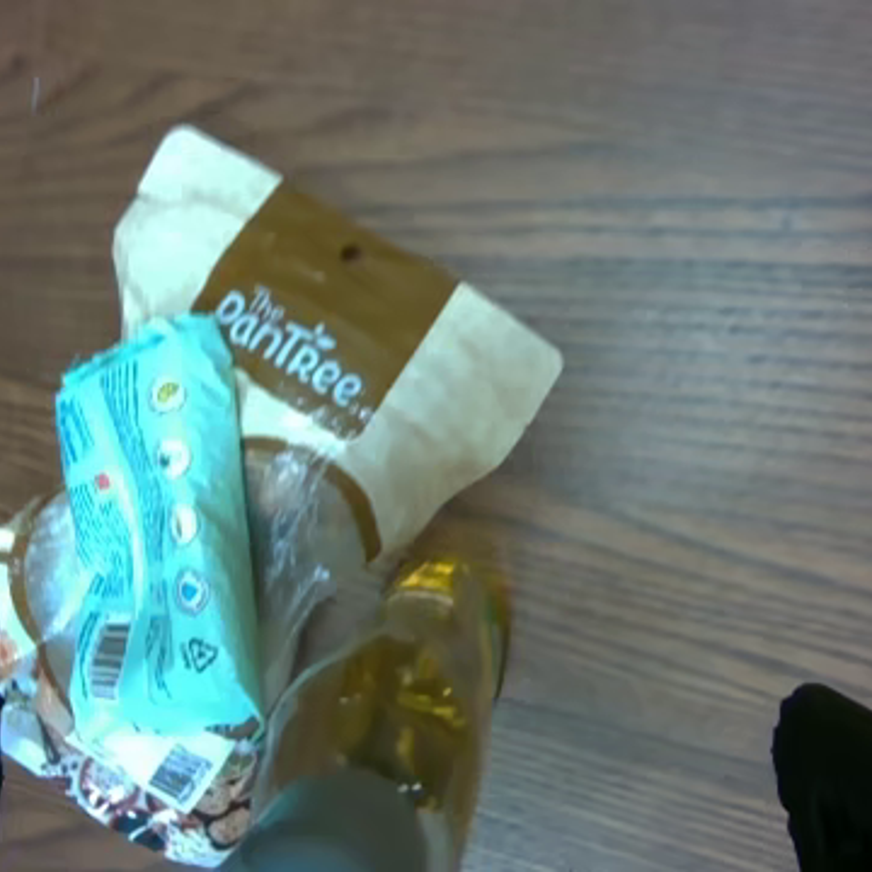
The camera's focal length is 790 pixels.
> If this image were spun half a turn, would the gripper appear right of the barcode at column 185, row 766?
No
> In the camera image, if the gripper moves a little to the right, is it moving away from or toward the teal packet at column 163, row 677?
Away from
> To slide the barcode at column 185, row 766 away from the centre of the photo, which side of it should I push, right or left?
Right
